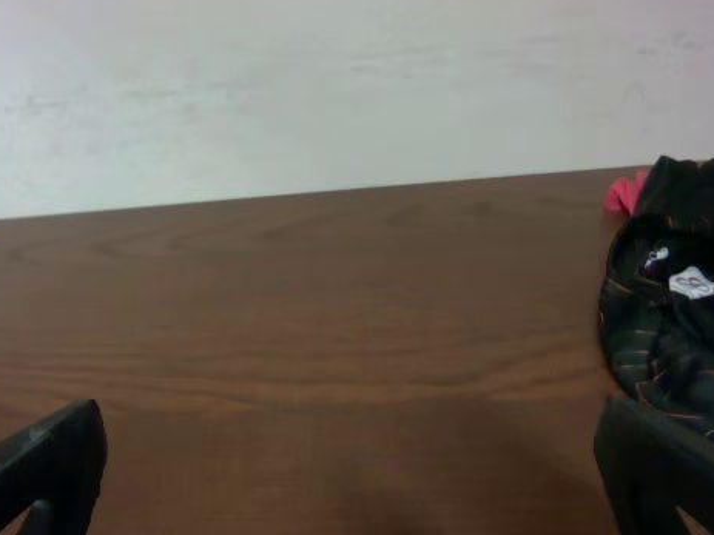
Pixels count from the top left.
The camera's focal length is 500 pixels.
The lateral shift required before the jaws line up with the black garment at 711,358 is 209 millimetres right.
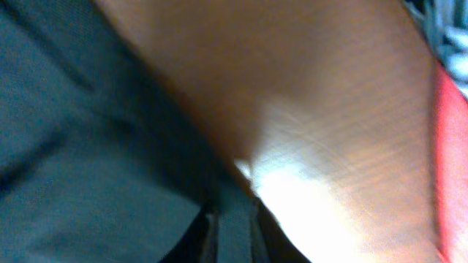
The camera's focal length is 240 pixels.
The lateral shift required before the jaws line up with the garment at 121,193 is 49 millimetres left.
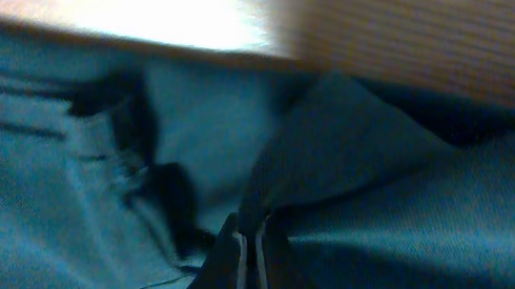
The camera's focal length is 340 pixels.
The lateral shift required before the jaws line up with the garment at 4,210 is 92 millimetres left.
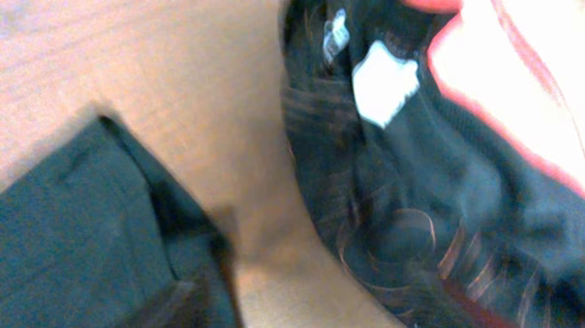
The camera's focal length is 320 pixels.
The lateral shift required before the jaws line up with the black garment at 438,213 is 62 millimetres right.
